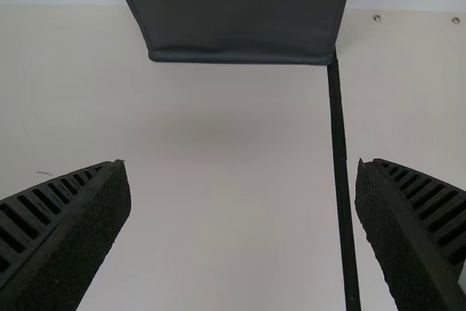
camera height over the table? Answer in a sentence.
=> The camera is at 17.1 inches.
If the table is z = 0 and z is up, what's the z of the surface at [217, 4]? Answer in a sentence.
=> It's 4.2 inches up.
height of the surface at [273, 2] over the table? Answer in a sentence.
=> It's 4.4 inches up.
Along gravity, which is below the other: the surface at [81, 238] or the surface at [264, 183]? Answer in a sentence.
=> The surface at [264, 183] is lower.
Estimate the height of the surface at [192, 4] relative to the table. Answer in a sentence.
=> It's 4.3 inches up.
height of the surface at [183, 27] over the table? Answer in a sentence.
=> It's 2.6 inches up.
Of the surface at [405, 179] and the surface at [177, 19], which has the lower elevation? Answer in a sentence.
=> The surface at [177, 19] is lower.
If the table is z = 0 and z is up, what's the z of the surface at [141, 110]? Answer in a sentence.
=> Its height is 0.0 inches.
